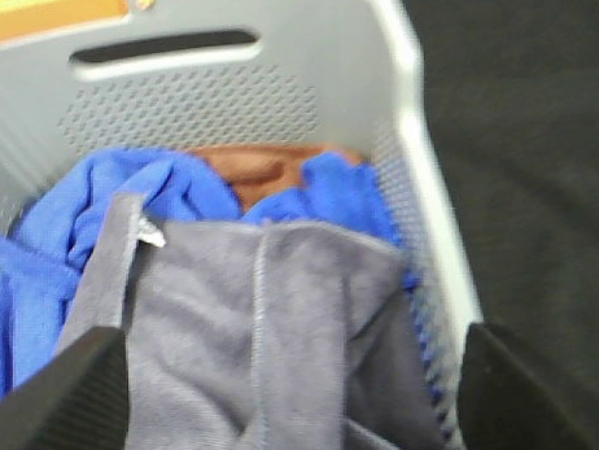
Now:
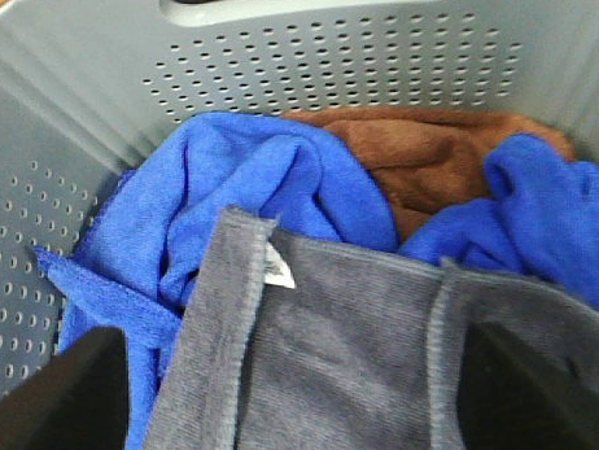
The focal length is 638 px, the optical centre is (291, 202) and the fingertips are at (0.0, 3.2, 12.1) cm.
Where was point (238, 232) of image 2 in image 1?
[121, 204]
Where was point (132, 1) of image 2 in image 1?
[49, 60]
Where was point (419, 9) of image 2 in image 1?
[241, 65]
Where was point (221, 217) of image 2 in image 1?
[111, 202]
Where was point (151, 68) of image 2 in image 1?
[63, 113]
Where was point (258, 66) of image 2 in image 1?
[140, 113]
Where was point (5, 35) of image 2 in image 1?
out of view
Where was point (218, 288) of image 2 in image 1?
[109, 250]
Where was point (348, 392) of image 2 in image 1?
[201, 314]
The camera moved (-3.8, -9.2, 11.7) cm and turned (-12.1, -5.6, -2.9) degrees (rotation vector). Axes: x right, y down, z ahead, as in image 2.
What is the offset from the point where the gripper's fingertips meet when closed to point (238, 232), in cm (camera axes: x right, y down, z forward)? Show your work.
In image 1: (121, 204)
Lens distortion: small
Without the rotation = (121, 204) rotated by (12.1, 5.6, 2.9) degrees = (187, 62)
Shift in y = 62 - 232 = -170 px
Pixels from centre = 62 - 202 = -140 px
Depth = (focal length · move down - pixels from centre · move ahead) / shift = (638 · (-9.2) - (-140) · 11.7) / (-170) = (-5869.6 - (-1638)) / (-170) = -4231.6 / (-170) = 24.9 cm
Right of the camera = (x - centre x) · depth / focal length = (238 - 291) · 24.9 / 638 = -2.1 cm
Down from the camera = (y - centre y) · depth / focal length = (232 - 202) · 24.9 / 638 = 1.2 cm
From the fingertips = (right, down, depth) - fingertips = (-2.1, 1.2, 24.9) - (0.0, 3.2, 12.1) = (-2.1, -2.0, 12.8) cm
Between the fingers? no
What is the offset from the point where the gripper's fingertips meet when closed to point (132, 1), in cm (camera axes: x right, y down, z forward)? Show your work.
In image 1: (49, 60)
Lens distortion: small
Without the rotation = (49, 60) rotated by (12.1, 5.6, 2.9) degrees = (114, -95)
Shift in y = -95 - 1 = -96 px
Pixels from centre = -95 - 202 = -297 px
Depth = (focal length · move down - pixels from centre · move ahead) / shift = (638 · (-9.2) - (-297) · 11.7) / (-96) = (-5869.6 - (-3474.9)) / (-96) = -2394.7 / (-96) = 24.9 cm
Right of the camera = (x - centre x) · depth / focal length = (132 - 291) · 24.9 / 638 = -6.2 cm
Down from the camera = (y - centre y) · depth / focal length = (1 - 202) · 24.9 / 638 = -7.8 cm
From the fingertips = (right, down, depth) - fingertips = (-6.2, -7.8, 24.9) - (0.0, 3.2, 12.1) = (-6.2, -11.0, 12.8) cm
Between the fingers? no
